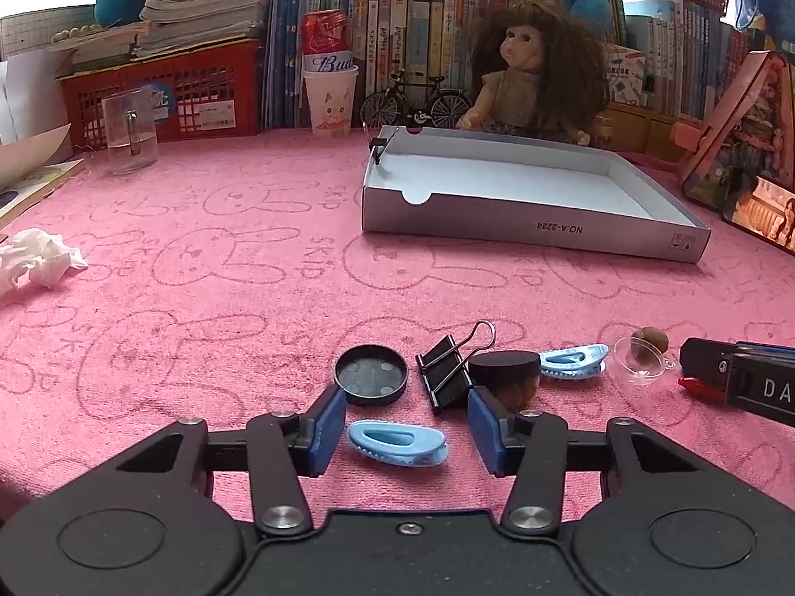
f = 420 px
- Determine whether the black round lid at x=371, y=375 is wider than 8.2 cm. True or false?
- False
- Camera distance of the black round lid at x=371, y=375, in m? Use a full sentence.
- From the lens, the black round lid at x=371, y=375 is about 0.19 m away.
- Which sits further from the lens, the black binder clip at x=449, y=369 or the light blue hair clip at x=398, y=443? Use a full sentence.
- Between the light blue hair clip at x=398, y=443 and the black binder clip at x=449, y=369, the object deeper in the scene is the black binder clip.
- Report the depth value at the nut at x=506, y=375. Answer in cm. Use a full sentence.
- From the viewpoint of this photo, the nut at x=506, y=375 is 17 cm away.
